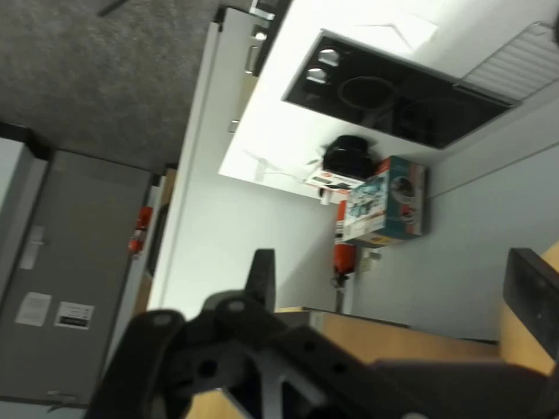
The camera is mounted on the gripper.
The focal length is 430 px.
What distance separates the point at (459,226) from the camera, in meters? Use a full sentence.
The point at (459,226) has a depth from the camera of 1.15 m.

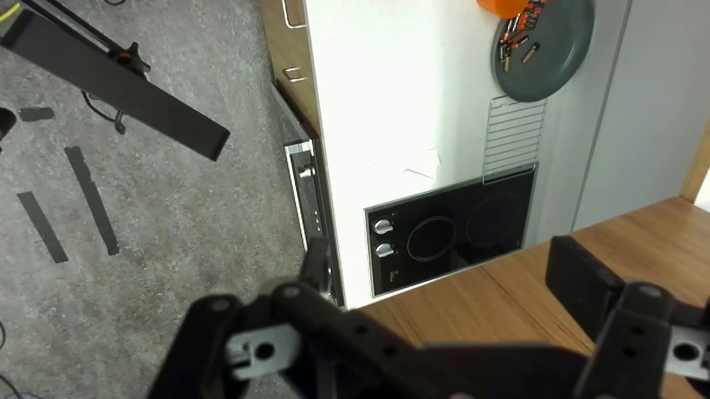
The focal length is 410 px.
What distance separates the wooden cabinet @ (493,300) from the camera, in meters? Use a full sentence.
The wooden cabinet @ (493,300) has a depth from the camera of 0.52 m.

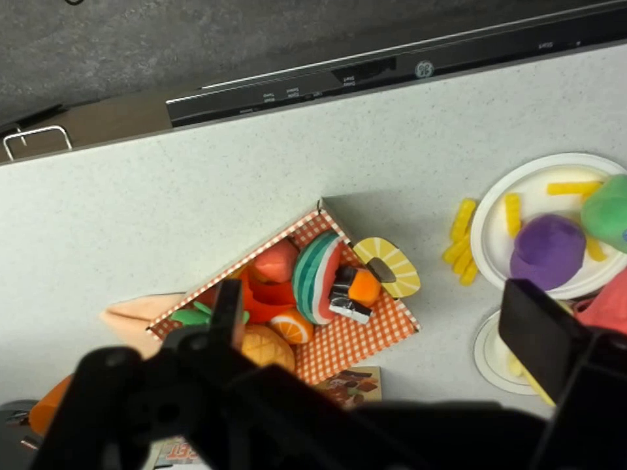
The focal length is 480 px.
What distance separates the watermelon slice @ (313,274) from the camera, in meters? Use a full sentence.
The watermelon slice @ (313,274) has a depth from the camera of 0.55 m.

